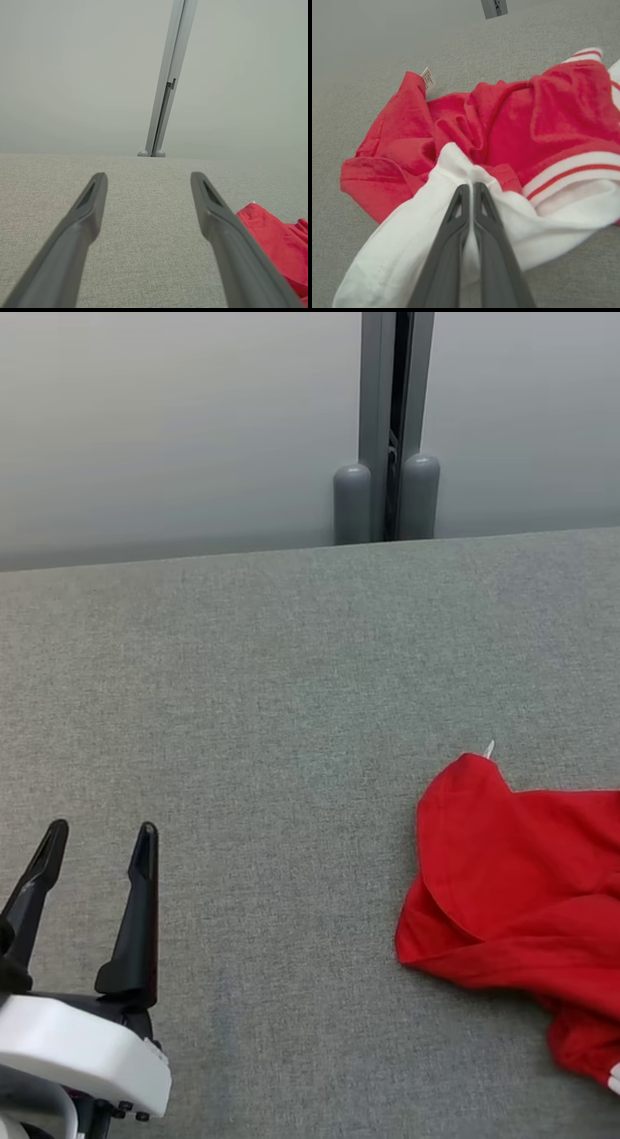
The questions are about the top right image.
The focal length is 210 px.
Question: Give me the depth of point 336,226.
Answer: Roughly 23.1cm

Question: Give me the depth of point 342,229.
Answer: Roughly 22.4cm

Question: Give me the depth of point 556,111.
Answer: Roughly 13.8cm

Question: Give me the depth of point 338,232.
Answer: Roughly 22.4cm

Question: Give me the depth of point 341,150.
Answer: Roughly 29.4cm

